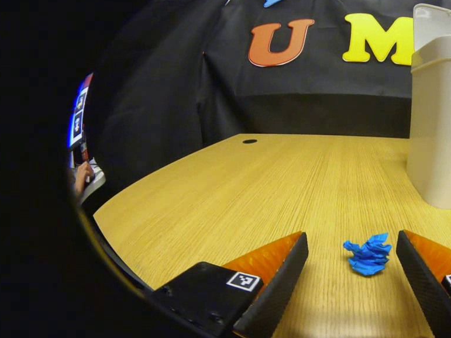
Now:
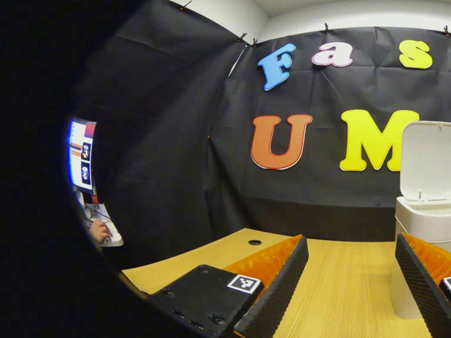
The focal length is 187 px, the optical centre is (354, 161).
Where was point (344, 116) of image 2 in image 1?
[347, 17]
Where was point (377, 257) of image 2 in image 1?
[385, 147]
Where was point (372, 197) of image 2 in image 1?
[376, 87]
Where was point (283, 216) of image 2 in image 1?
[281, 112]
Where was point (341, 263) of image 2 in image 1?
[345, 148]
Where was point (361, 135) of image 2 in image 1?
[365, 32]
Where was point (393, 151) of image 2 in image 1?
[397, 47]
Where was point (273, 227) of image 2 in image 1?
[269, 126]
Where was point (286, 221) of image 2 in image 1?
[284, 118]
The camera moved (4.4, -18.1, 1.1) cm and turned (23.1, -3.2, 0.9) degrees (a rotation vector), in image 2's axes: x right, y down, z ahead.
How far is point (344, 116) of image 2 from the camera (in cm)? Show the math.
Same point in image 1: (347, 17)
Lens distortion: too large to triangulate
Depth ≈ 77.6 cm
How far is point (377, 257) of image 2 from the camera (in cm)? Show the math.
Same point in image 1: (385, 147)
Lens distortion: too large to triangulate
Depth ≈ 52.1 cm
